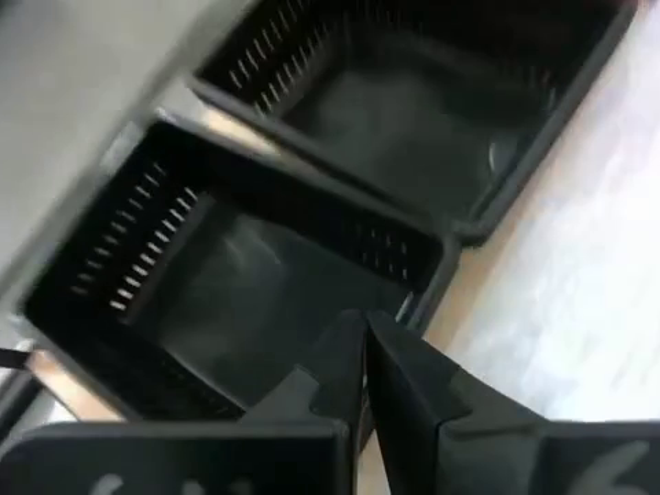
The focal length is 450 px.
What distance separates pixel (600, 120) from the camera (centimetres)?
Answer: Approximately 27.9 cm
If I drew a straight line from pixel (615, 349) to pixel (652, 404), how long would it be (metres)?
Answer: Approximately 0.029 m
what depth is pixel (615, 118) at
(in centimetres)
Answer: Approximately 27.8 cm
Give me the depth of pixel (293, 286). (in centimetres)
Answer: Approximately 27.6 cm
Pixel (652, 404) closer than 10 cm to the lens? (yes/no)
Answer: No
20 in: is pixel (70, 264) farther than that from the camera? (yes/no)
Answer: No
